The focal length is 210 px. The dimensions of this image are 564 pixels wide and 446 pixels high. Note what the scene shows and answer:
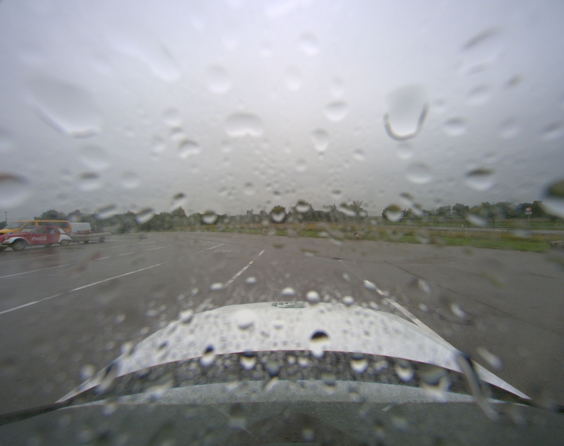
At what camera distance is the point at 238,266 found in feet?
25.0

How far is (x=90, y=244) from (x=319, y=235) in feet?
59.5

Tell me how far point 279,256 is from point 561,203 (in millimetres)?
92914

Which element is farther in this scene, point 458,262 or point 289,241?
point 289,241

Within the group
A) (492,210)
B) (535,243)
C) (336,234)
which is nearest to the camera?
(535,243)

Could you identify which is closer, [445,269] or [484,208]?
[445,269]

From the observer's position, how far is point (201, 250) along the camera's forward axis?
12.2 m

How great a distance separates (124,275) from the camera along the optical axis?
257 inches

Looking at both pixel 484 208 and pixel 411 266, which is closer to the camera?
pixel 411 266

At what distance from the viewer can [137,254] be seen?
35.5 feet

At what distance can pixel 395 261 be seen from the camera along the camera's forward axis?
302 inches

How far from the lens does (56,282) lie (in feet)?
18.7

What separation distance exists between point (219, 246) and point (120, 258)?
5374mm

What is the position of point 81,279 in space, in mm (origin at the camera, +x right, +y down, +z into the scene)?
(-5812, 1606, 5997)

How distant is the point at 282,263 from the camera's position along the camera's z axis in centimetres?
809

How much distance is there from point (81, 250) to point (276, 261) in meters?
18.1

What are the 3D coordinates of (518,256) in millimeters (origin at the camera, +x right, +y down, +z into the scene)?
(8320, 1239, 7547)

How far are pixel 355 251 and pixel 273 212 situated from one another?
6551 cm

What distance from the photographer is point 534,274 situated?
17.3 feet

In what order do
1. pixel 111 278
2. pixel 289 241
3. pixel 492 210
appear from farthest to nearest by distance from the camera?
1. pixel 492 210
2. pixel 289 241
3. pixel 111 278

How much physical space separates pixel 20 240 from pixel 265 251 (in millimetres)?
15511

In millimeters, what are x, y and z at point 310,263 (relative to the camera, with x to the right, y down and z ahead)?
(925, 1549, 7991)

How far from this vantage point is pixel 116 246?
15.0 m
